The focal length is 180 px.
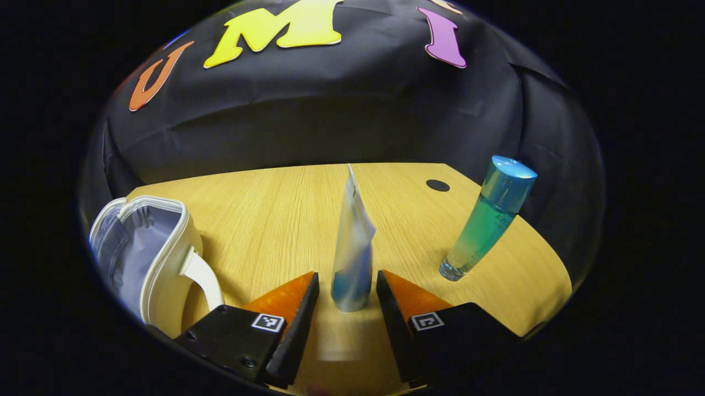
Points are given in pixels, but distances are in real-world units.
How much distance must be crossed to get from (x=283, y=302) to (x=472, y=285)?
19.3 centimetres

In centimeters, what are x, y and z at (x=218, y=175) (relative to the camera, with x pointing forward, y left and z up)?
(34.2, 33.7, 7.0)

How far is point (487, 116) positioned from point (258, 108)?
2.066 ft

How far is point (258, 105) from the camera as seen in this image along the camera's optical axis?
27.7 cm

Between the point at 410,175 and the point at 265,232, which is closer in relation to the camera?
the point at 265,232

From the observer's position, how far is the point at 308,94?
0.289 metres

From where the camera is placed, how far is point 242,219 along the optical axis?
0.733 feet

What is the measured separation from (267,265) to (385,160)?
1.223 feet

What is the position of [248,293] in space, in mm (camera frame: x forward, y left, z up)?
(129, 105, -107)

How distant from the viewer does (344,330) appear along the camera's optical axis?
0.351 ft

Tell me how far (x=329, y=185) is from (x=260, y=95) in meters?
0.270

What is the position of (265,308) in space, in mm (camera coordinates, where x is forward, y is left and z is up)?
(73, 50, -72)

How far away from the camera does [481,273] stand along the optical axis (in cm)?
15.3

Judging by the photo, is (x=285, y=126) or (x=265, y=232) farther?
(x=285, y=126)

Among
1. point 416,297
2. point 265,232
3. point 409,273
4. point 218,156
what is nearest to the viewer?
point 416,297

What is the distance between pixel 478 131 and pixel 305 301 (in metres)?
0.603

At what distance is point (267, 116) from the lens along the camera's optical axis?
0.300 m

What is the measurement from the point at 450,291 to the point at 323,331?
0.134 meters

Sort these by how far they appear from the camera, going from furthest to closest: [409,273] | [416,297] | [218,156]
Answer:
1. [218,156]
2. [409,273]
3. [416,297]

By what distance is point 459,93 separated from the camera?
315mm

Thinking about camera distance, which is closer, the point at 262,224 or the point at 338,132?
the point at 262,224

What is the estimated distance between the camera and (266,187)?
30.2 centimetres

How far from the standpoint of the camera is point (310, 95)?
0.291 meters
